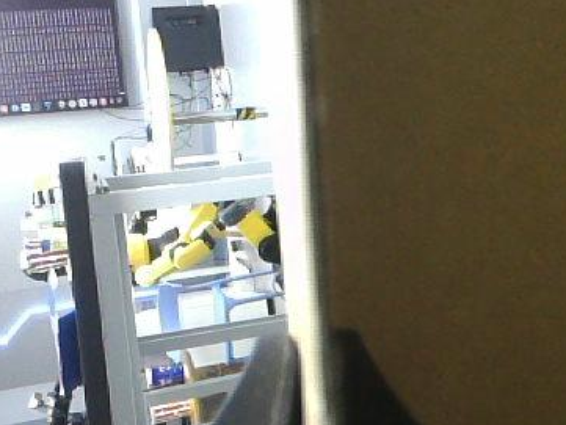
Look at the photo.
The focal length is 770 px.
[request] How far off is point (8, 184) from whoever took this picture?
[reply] 482.0 centimeters
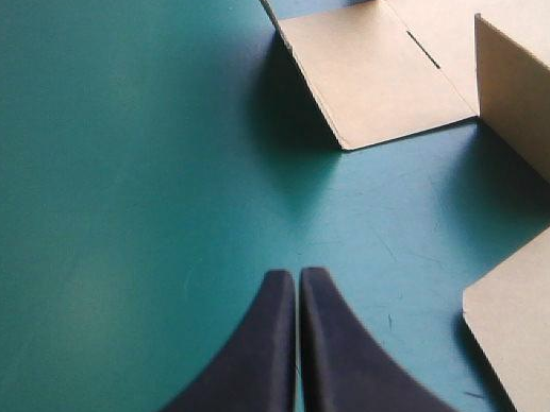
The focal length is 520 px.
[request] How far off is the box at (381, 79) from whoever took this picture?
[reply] 41.8 centimeters
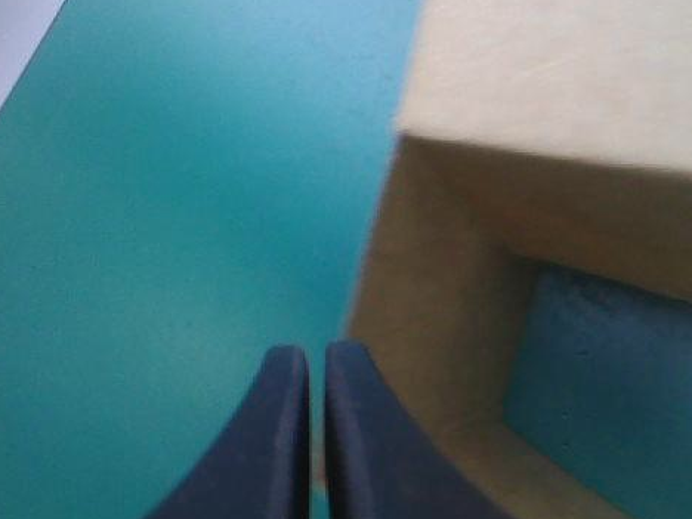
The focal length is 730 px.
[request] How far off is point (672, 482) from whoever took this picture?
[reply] 33.8 centimeters
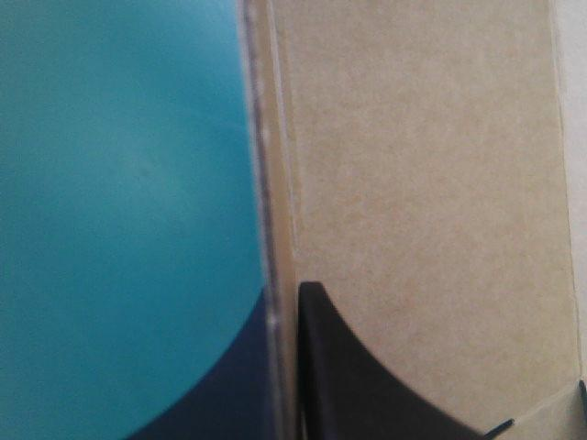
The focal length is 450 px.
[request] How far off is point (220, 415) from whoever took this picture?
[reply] 6.4 centimeters
